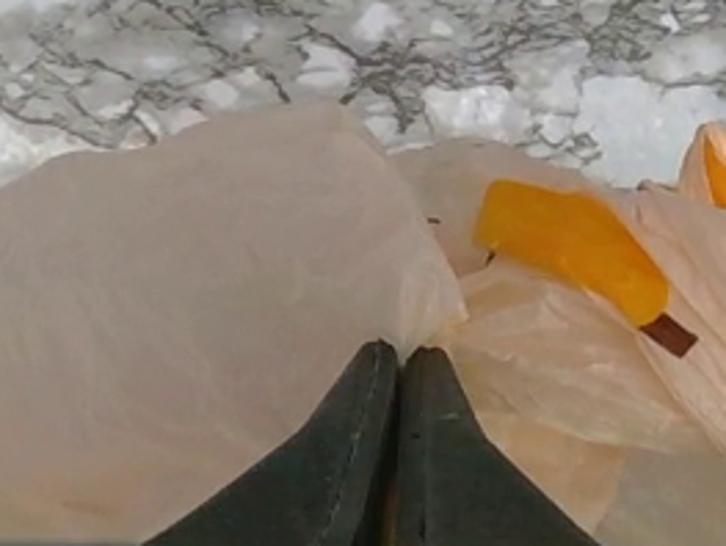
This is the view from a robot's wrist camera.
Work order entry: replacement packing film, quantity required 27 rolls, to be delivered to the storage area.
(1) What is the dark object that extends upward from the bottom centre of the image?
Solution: A two-fingered gripper
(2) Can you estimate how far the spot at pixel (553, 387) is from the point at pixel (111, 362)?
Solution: 82 mm
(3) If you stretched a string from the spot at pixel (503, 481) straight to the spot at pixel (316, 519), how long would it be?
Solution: 18 mm
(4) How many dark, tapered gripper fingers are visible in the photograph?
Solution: Two
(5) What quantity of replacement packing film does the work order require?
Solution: 27 rolls
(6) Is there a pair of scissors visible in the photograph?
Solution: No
